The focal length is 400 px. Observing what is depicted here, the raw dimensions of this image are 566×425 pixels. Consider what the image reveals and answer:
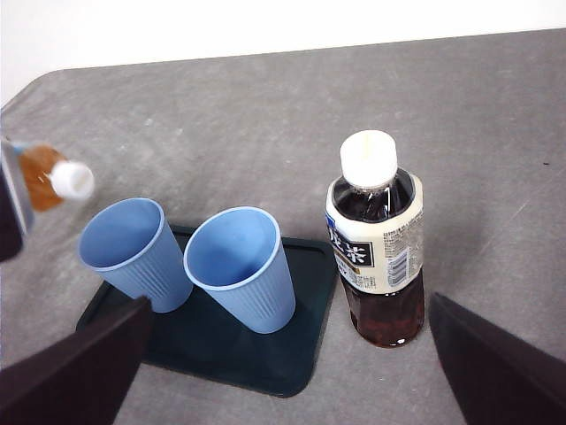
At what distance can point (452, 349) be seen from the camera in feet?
0.346

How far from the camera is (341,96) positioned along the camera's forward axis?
0.611m

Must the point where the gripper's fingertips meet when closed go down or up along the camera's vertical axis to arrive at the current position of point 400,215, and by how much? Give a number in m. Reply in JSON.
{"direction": "up", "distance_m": 0.027}

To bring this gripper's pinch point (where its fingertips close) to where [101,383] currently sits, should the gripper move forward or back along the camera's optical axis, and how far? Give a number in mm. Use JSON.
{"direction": "back", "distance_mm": 28}

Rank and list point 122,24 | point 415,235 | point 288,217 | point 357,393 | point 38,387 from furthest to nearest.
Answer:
point 122,24, point 288,217, point 357,393, point 415,235, point 38,387

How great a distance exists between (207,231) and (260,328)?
105 mm

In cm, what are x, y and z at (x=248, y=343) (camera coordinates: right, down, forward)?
(-4.0, 12.6, 38.2)

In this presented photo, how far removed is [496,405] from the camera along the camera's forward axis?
0.088 metres

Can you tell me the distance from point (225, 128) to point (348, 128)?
193 mm

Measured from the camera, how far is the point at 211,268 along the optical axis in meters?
0.361

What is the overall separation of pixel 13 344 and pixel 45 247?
0.452 ft

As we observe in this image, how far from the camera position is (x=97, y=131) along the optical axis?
69.8cm

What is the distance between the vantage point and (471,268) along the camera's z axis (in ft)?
1.261

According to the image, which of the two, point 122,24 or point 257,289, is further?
point 122,24

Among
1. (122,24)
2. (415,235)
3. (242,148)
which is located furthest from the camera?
(122,24)

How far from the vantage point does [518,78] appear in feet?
1.781

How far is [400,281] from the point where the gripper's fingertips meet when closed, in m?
0.168

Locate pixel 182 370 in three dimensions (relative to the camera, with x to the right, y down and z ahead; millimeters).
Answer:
(-101, 150, 377)

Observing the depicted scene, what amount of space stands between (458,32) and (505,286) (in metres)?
0.450

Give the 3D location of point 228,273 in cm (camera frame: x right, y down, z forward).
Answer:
(-5.9, 6.0, 38.6)

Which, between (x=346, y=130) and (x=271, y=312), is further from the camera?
(x=346, y=130)

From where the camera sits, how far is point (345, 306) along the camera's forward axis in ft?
1.277

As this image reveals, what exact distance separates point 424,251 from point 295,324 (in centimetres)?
15.0

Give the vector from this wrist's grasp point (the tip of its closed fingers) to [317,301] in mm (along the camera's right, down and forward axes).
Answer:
(26, 60, 270)

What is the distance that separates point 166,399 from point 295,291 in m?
0.155

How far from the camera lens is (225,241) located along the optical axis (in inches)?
14.52
